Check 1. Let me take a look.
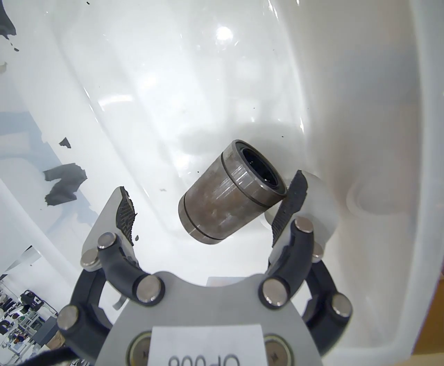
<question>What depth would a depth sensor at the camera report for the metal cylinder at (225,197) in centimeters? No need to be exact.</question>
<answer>11 cm.</answer>
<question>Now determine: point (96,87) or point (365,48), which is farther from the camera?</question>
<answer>Point (96,87).</answer>
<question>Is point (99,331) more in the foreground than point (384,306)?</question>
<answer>Yes.</answer>
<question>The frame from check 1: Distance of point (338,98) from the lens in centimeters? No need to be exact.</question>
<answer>10 cm.</answer>
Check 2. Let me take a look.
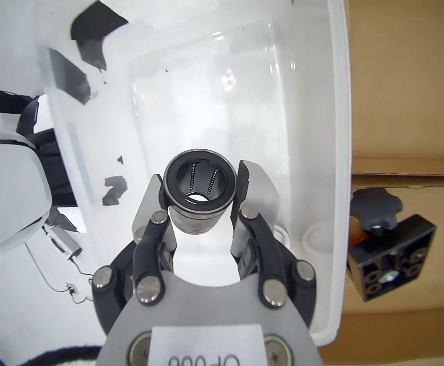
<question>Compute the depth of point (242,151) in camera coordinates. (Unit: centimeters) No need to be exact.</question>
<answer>19 cm.</answer>
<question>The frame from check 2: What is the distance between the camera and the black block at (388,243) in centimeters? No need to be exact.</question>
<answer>11 cm.</answer>
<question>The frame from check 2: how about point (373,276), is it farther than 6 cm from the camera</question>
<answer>Yes.</answer>
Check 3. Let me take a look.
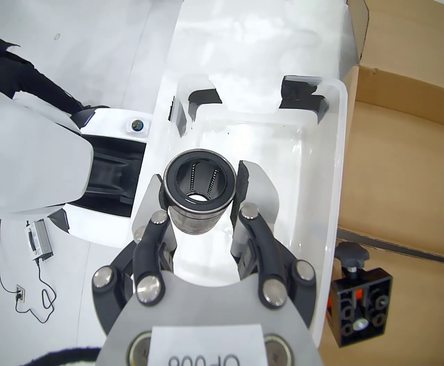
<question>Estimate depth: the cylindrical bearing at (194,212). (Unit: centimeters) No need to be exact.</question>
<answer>10 cm.</answer>
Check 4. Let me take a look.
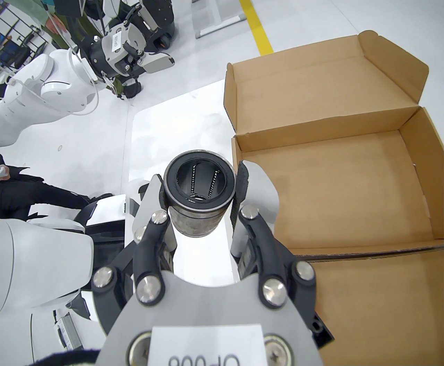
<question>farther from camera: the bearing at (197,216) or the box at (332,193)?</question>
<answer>The box.</answer>
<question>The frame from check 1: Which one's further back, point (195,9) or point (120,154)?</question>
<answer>Point (120,154).</answer>
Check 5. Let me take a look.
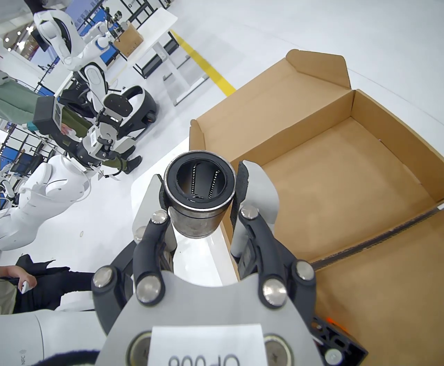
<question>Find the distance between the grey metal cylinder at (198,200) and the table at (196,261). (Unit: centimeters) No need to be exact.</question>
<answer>32 cm.</answer>
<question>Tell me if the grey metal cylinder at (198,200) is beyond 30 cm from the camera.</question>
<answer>No.</answer>
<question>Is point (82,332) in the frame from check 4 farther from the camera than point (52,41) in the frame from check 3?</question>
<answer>No.</answer>
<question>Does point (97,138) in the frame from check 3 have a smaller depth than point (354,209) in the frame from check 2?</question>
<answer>No.</answer>
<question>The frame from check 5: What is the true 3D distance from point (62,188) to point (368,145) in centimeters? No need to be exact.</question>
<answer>61 cm.</answer>
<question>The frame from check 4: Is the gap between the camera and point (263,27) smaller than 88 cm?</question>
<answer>No.</answer>
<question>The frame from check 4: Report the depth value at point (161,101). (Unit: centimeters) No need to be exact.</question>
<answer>140 cm.</answer>
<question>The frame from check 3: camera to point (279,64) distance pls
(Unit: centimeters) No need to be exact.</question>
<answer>28 cm.</answer>
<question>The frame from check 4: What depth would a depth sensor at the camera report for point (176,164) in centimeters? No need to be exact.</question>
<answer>12 cm.</answer>
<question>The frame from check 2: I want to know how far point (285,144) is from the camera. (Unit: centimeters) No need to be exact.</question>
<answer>18 cm.</answer>
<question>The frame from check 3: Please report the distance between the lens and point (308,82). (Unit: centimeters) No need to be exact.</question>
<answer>18 cm.</answer>
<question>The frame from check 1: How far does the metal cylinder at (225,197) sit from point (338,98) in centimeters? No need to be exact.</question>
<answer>10 cm.</answer>
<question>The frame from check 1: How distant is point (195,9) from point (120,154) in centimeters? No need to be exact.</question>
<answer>14 cm.</answer>
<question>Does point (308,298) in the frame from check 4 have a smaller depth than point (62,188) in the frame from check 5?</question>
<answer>Yes.</answer>
